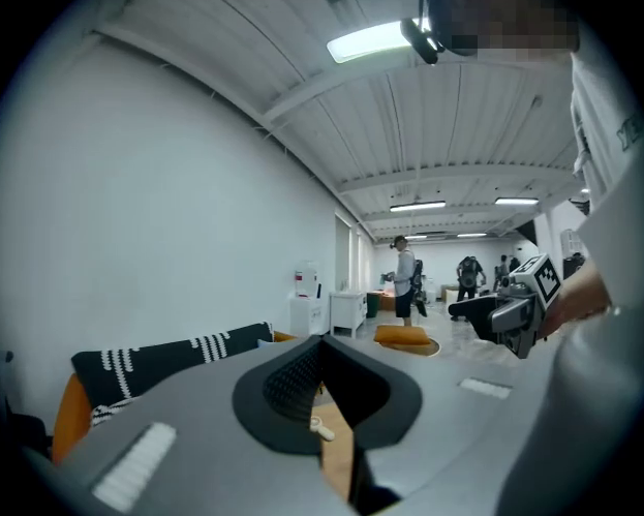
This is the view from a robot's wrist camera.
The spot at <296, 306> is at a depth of 70.4 inches.
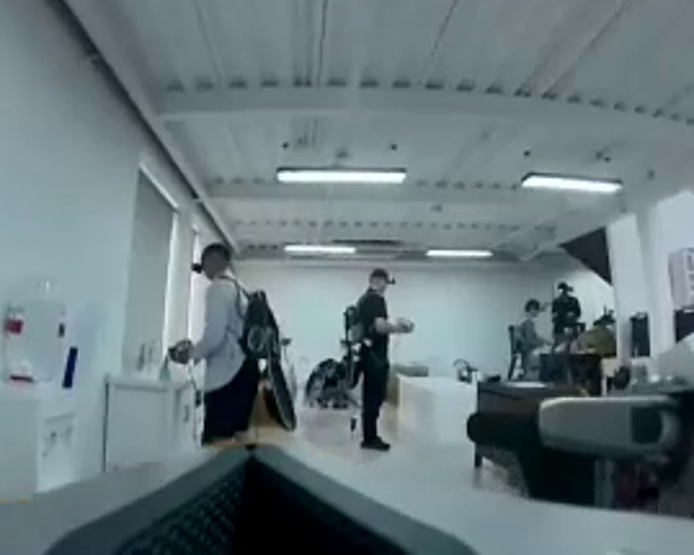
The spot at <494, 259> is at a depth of 238.2 inches.
